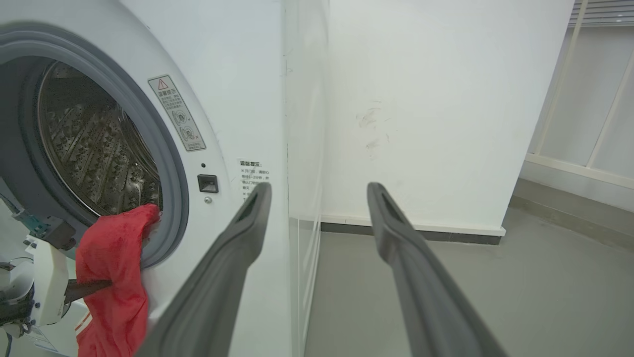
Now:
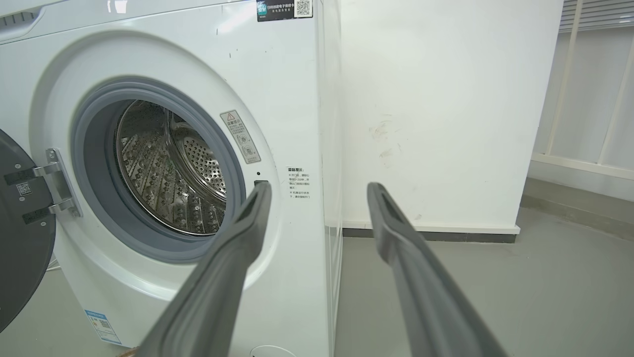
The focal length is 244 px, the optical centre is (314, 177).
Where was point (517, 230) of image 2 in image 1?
[502, 232]
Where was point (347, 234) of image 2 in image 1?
[326, 229]
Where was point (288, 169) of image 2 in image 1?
[240, 163]
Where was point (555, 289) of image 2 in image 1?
[539, 297]
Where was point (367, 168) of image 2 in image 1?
[352, 159]
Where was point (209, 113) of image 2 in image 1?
[134, 78]
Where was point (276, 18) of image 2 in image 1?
out of view
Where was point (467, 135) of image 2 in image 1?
[461, 129]
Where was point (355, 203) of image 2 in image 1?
[338, 197]
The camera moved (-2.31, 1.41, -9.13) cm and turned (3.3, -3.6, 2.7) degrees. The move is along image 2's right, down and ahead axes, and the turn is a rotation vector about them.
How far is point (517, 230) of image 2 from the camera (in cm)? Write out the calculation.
Match in image 1: (502, 232)
Lens distortion: too large to triangulate
Depth by eye ≈ 92.1 cm
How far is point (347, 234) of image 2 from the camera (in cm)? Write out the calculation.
Match in image 1: (326, 229)
Lens distortion: small
Corrected for the turn = (326, 229) rotated by (-3.3, 3.6, -2.7) degrees = (345, 243)
Shift in y = 243 - 234 = 9 px, too small to triangulate
Depth by eye ≈ 108.0 cm
